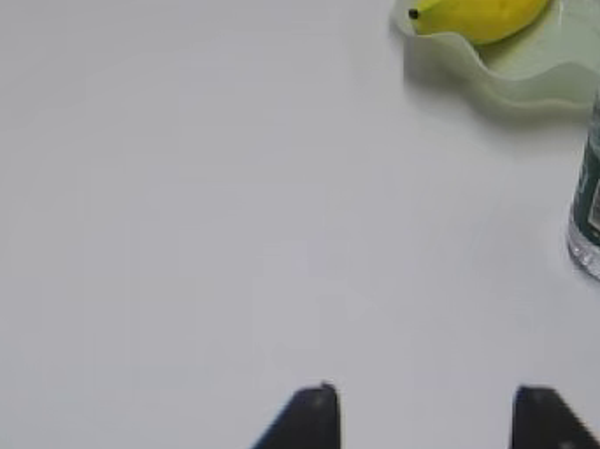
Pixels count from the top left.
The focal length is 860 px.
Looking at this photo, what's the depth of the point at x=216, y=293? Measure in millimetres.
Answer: around 455 mm
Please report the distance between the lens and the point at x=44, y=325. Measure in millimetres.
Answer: around 451 mm
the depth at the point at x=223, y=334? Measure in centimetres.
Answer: around 43.7 cm
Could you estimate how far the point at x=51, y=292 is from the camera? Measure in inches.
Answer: around 18.3 in
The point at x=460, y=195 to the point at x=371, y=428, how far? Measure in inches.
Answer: around 6.2 in
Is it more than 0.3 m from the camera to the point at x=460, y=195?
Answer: yep
